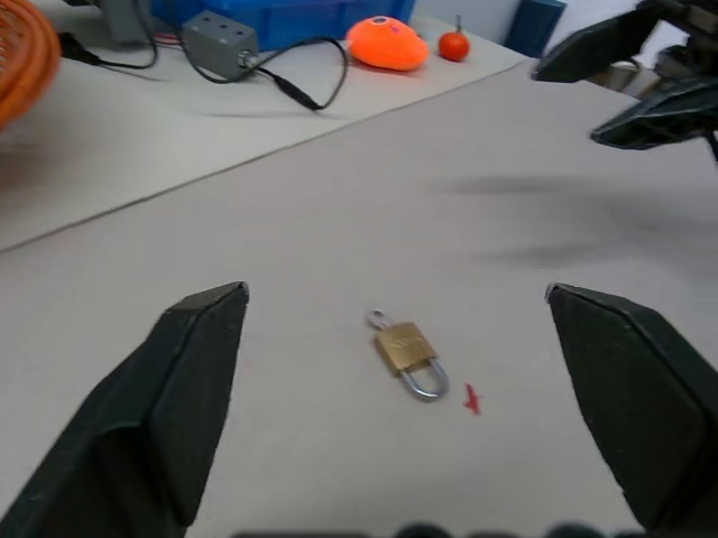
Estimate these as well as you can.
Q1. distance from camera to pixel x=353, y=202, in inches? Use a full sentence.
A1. The camera sees pixel x=353, y=202 at a depth of 11.9 inches.

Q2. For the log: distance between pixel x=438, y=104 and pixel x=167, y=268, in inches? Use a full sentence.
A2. The Euclidean distance from pixel x=438, y=104 to pixel x=167, y=268 measures 13.9 inches.

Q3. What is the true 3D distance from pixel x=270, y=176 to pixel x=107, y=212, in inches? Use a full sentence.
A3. Measured point to point, pixel x=270, y=176 and pixel x=107, y=212 are 4.1 inches apart.

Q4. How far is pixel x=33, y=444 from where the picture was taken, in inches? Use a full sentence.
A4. The depth of pixel x=33, y=444 is 6.2 inches.

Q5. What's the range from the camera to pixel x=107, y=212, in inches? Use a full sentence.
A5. Relative to the camera, pixel x=107, y=212 sits at a depth of 9.9 inches.

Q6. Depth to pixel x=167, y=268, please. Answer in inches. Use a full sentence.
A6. Seen from the camera, pixel x=167, y=268 lies at a depth of 9.0 inches.

